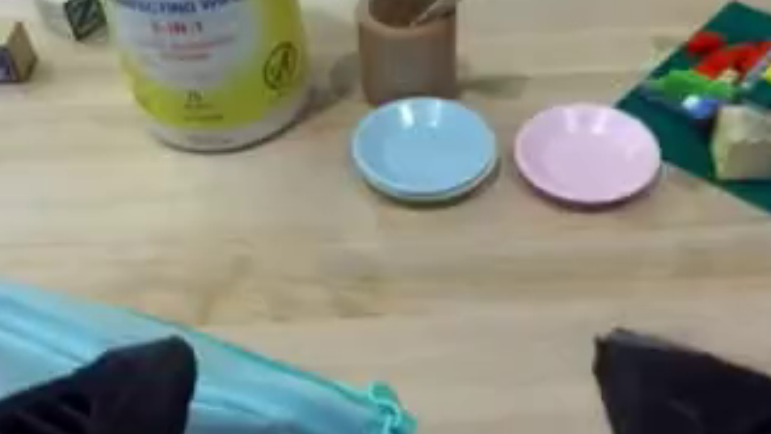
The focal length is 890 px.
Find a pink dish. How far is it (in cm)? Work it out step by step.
Pixel: (585, 149)
Endpoints: (515, 155), (660, 155)
Size in the image = 660 - 515 = 145 px
Real size ≈ 7.9 cm
Depth = focal length * real size / size in the image = 890 * 7.9 / 145 = 48.5 cm
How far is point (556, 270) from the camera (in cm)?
45.3
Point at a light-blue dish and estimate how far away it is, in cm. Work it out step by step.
Pixel: (423, 144)
Endpoints: (352, 147), (495, 147)
Size in the image = 495 - 352 = 143 px
Real size ≈ 7.9 cm
Depth = focal length * real size / size in the image = 890 * 7.9 / 143 = 49.2 cm
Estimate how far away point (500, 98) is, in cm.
54.0
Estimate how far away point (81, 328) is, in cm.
32.3
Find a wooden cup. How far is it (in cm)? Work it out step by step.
Pixel: (408, 52)
Endpoints: (361, 43), (455, 36)
Size in the image = sqrt((455 - 361)^2 + (43 - 36)^2) = 94 px
Real size ≈ 5.4 cm
Depth = focal length * real size / size in the image = 890 * 5.4 / 94 = 51.1 cm
